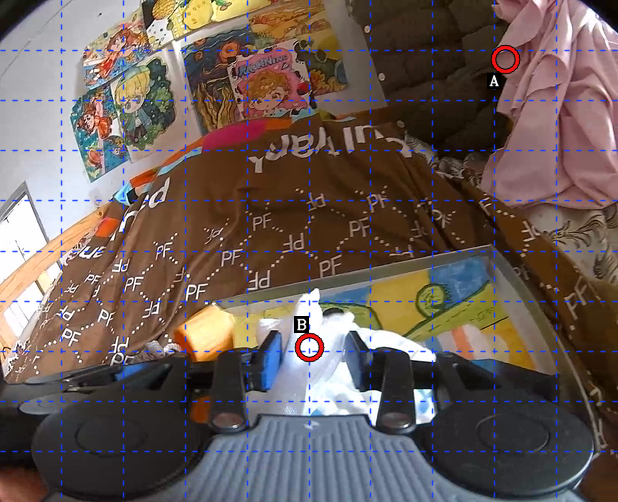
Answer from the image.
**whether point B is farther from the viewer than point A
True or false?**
false

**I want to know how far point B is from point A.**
0.490 meters

